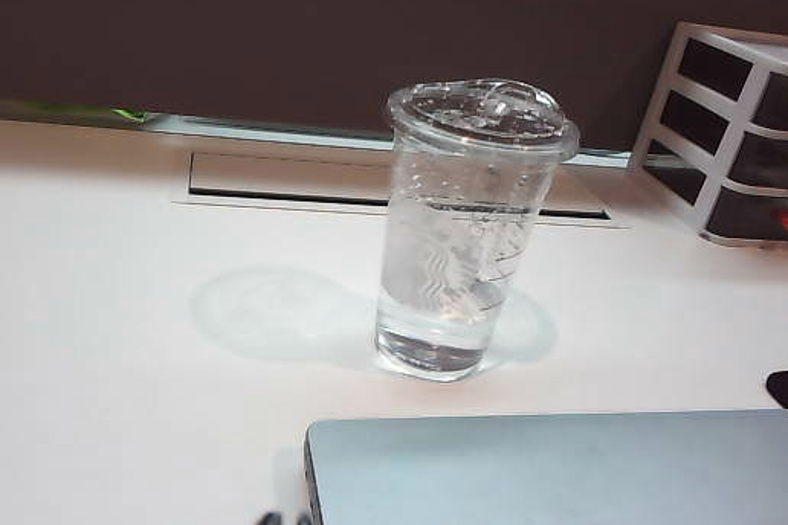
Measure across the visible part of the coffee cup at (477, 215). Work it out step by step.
True span ≈ 16.2 cm
Edge pixels: (468, 375), (485, 79)
Span in the image = √((485 − 468)² + (375 − 79)²) = 296 px
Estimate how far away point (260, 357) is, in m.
0.381
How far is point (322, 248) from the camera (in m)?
0.504
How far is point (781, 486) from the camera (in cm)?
32.0
